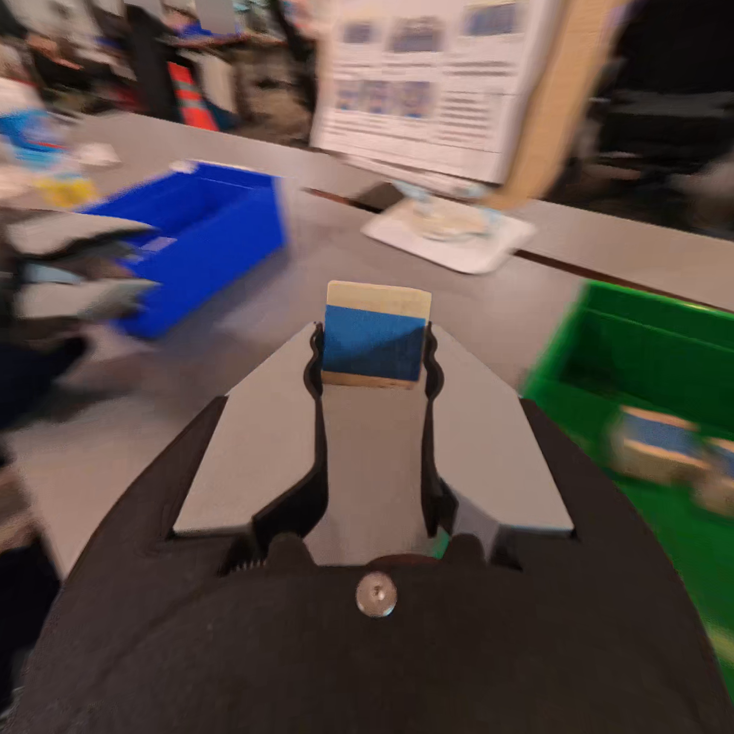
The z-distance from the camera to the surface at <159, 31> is 167.9 centimetres.
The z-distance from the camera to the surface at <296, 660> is 4.5 centimetres.
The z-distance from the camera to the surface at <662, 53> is 124.0 centimetres.
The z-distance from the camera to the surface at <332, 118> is 45.8 centimetres.
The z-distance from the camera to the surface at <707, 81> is 121.5 centimetres.
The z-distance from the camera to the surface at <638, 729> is 3.9 centimetres.
